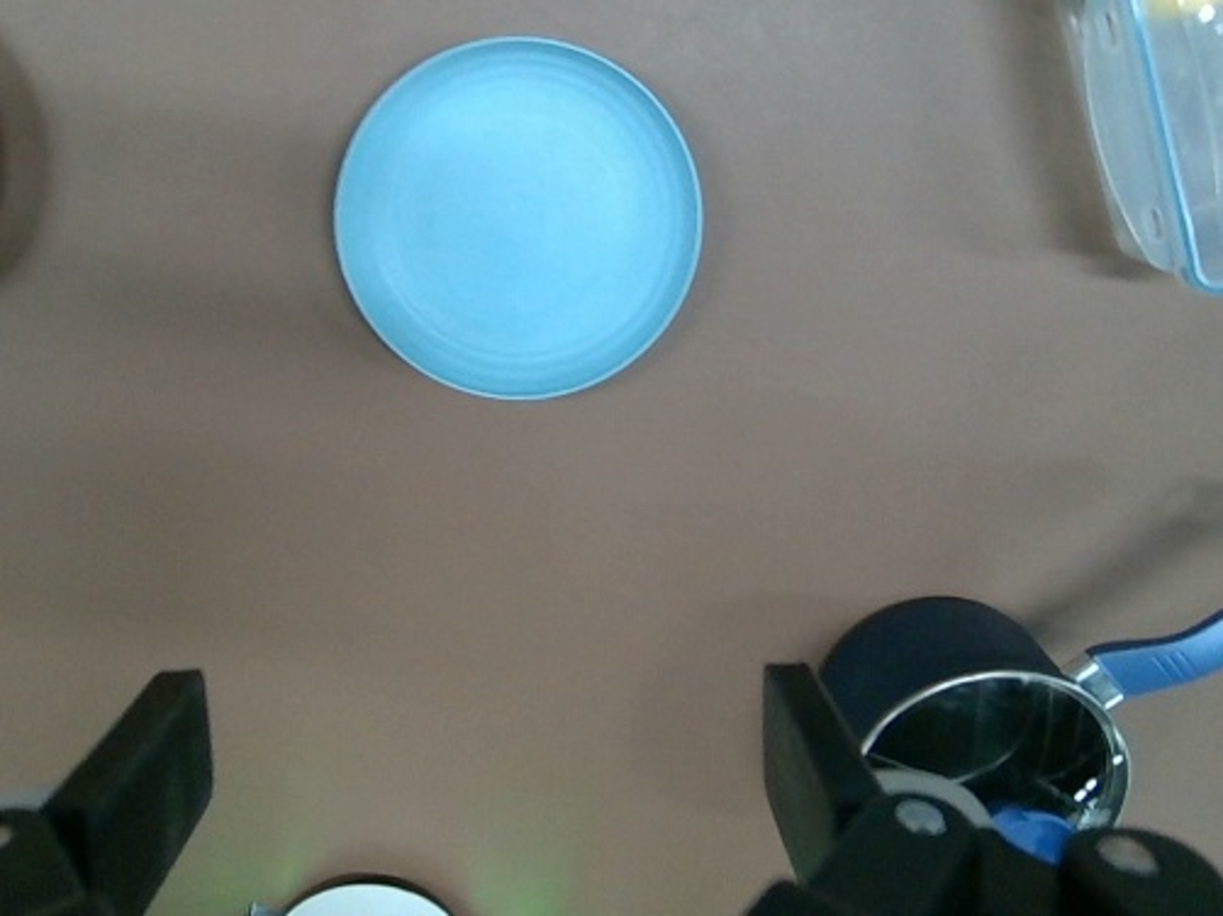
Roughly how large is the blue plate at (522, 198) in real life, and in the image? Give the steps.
Real size ≈ 20.3 cm
Edges: (389, 90), (646, 346)
Size in pixels = sqrt((646 - 389)^2 + (346 - 90)^2) = 363 px
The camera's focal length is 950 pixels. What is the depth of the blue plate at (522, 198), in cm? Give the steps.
Depth = focal length * real size / size in pixels = 950 * 20.3 / 363 = 53.1 cm
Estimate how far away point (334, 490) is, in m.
0.579
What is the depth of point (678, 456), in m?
0.580
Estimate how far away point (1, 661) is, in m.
0.605
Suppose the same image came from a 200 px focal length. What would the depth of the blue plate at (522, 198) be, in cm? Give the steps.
Depth = focal length * real size / size in pixels = 200 * 20.3 / 363 = 11.2 cm
